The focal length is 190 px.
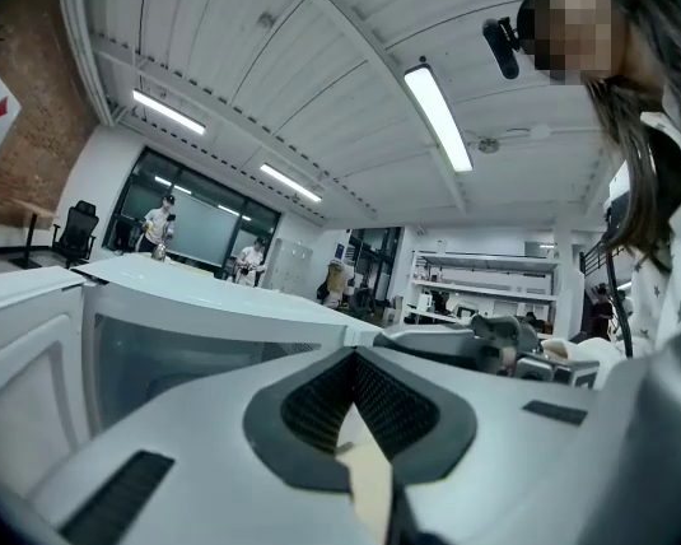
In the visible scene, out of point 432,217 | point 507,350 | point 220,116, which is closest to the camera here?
point 507,350

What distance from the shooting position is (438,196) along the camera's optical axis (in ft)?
9.433

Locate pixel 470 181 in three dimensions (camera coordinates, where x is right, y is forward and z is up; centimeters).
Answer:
(187.2, 224.0, 129.9)

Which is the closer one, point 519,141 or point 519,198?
point 519,141

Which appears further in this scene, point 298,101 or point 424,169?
point 424,169

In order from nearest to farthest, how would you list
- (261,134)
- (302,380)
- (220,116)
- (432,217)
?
(302,380) < (220,116) < (261,134) < (432,217)

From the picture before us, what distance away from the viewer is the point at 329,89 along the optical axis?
150.4cm

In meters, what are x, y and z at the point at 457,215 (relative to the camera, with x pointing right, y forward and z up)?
(2.143, 3.058, 1.019)

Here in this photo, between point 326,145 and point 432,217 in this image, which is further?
point 432,217

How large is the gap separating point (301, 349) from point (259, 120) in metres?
3.068

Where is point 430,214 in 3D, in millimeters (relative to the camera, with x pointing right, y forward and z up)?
(1759, 3396, 1119)

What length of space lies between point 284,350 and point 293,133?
2.917m

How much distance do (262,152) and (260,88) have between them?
130.0 centimetres

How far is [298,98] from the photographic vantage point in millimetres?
1685

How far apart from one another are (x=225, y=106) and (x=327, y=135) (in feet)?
4.852

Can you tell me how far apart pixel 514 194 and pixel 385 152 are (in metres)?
2.075

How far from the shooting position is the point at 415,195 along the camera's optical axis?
306.6 cm

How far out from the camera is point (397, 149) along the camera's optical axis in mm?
2138

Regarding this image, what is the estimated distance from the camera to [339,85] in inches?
56.37

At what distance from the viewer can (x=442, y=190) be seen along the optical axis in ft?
8.775

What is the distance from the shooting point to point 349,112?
5.769ft

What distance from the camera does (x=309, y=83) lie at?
145.7 cm
